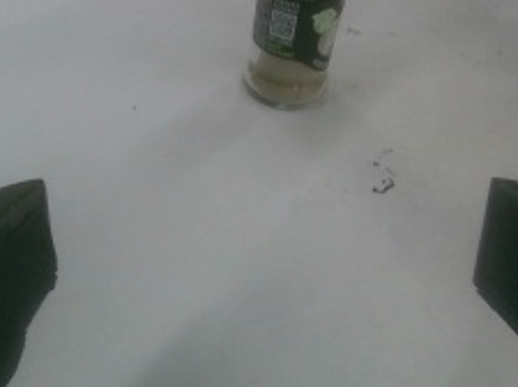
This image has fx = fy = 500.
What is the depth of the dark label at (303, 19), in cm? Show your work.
True size ≈ 3.5 cm
Edges: (255, 13), (338, 24)
Size in the image = sqrt((338 - 255)^2 + (24 - 13)^2) = 84 px
Depth = focal length * true size / size in the image = 500 * 3.5 / 84 = 20.8 cm
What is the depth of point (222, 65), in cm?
26.2
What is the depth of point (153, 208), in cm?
18.8
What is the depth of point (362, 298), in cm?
16.7
